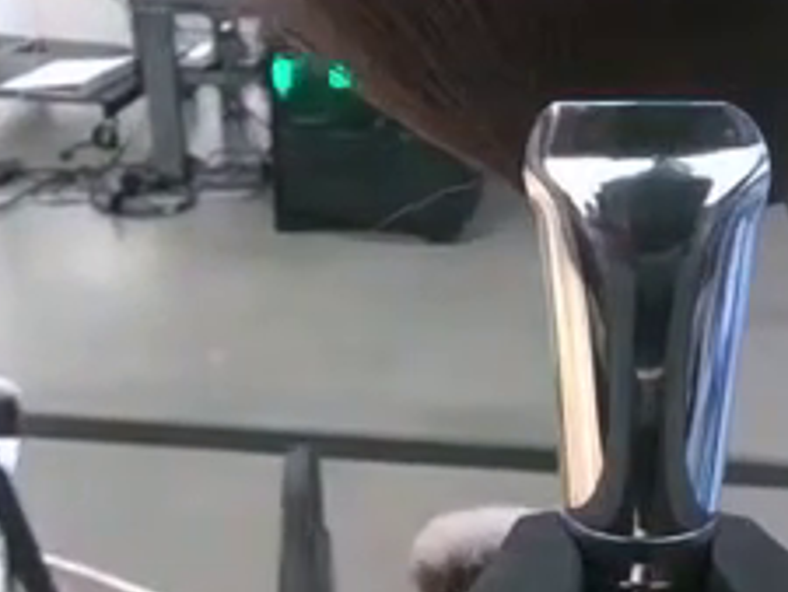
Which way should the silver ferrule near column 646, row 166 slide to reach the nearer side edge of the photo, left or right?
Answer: right
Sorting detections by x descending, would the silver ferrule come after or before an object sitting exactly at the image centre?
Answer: before
